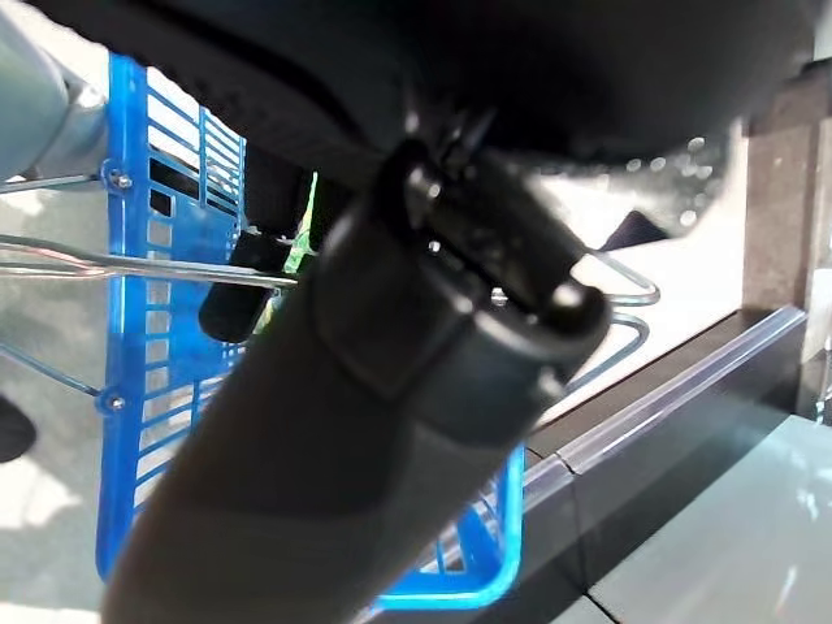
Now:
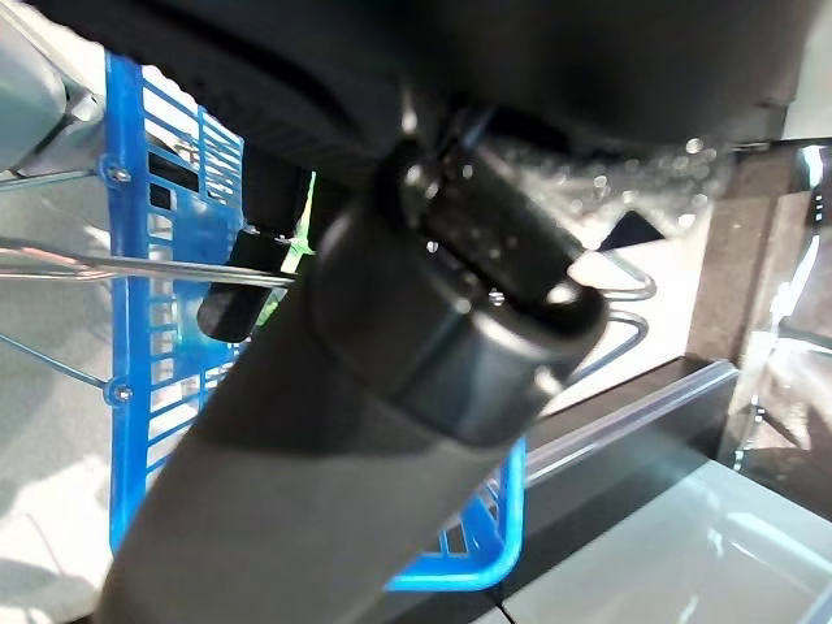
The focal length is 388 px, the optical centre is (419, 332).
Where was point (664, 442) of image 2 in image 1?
[736, 402]
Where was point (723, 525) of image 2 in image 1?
[813, 485]
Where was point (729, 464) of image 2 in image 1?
[812, 417]
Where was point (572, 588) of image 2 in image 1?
[658, 568]
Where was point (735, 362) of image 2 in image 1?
[800, 305]
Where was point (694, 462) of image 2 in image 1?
[773, 419]
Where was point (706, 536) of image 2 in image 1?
[796, 499]
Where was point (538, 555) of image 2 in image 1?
[618, 538]
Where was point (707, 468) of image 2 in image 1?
[788, 424]
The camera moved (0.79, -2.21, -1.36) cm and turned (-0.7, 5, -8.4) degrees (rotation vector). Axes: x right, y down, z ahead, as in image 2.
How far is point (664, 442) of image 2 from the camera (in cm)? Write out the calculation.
In image 1: (736, 402)
Lens distortion: small
Without the rotation = (736, 402) rotated by (0.7, -5, 8.4) degrees = (670, 433)
Disparity in y = 433 − 442 = -9 px, too small to triangulate
Depth ≈ 93.7 cm
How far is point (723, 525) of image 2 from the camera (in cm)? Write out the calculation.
In image 1: (813, 485)
Lens distortion: too large to triangulate
Depth ≈ 93.5 cm
